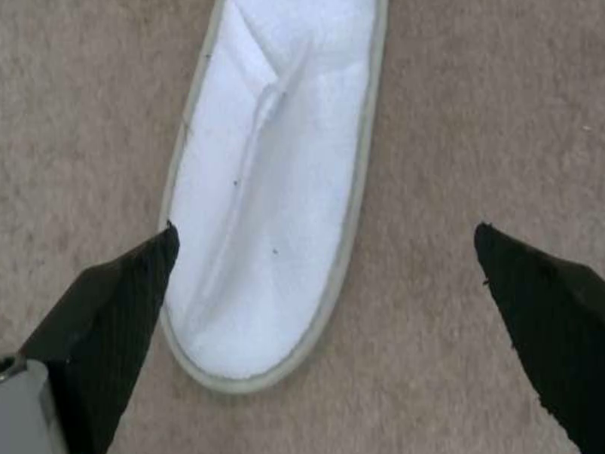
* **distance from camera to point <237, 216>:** 213 millimetres.
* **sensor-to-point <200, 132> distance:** 218 millimetres.
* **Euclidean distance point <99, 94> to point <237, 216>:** 108 millimetres.
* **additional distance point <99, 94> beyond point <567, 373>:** 144 millimetres.
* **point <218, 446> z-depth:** 244 millimetres.
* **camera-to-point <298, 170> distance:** 212 millimetres.
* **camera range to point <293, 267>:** 213 millimetres.
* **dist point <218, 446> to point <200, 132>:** 156 millimetres.
